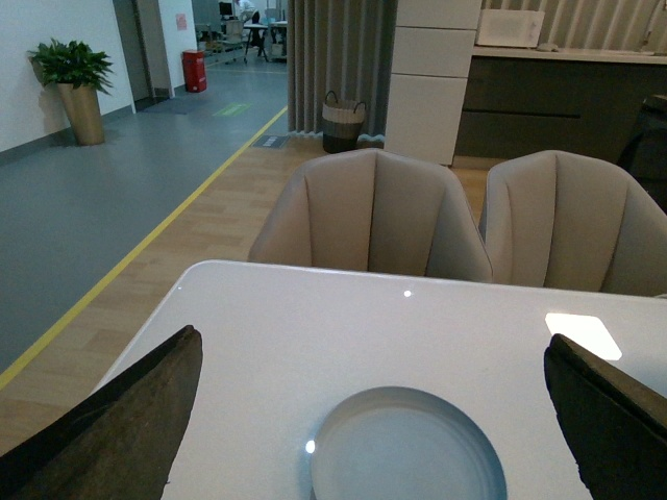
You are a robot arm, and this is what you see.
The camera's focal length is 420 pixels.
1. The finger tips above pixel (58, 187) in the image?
No.
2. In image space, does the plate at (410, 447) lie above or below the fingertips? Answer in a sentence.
The plate at (410, 447) appears below the fingertips in the photo.
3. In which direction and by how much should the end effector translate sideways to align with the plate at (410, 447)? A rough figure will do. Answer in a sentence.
The left/right displacement of the plate relative to the tool tip is 3 inches to the right.
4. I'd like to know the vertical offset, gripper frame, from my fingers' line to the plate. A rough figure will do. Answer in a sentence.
Looking through the wrist camera, the vertical separation between the gripper's forward line and the plate is 14 inches down.
